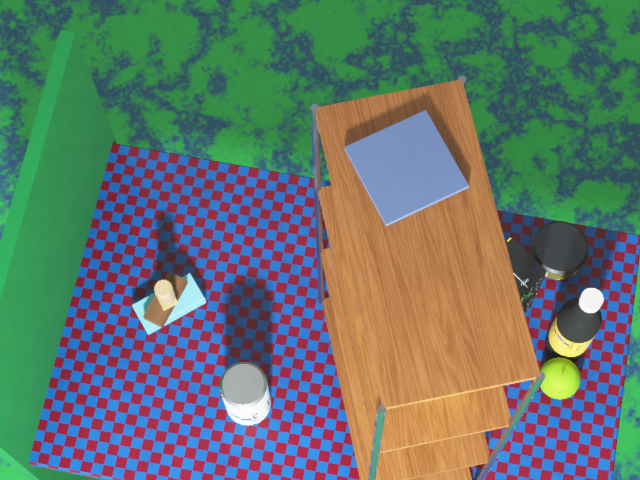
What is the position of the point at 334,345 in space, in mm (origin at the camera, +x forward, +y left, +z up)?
(2040, -21, -156)

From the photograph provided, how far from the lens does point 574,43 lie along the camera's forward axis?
3235 millimetres

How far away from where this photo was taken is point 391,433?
1540mm

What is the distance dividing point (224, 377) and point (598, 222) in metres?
1.417

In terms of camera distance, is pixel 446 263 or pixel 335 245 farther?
pixel 335 245

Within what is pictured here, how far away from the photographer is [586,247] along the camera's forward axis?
2.059 meters

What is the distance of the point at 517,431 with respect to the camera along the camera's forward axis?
78.87 inches

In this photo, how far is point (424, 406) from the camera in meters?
1.549

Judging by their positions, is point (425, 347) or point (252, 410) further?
point (252, 410)

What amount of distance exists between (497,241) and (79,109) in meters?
0.781

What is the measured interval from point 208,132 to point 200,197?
105.8cm

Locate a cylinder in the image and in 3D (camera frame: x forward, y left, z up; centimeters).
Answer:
[164,292], at (197.9, 22.3, -7.5)

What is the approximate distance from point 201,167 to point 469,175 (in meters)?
0.822

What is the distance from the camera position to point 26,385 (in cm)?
191.2

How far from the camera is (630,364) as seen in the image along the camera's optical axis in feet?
9.765

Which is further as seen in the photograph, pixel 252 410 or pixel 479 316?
pixel 252 410

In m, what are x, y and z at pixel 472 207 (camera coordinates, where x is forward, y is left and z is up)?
(1.387, -0.154, 0.033)

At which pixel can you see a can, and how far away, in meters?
[245,393], 1.902 meters

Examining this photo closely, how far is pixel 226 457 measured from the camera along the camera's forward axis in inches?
78.57
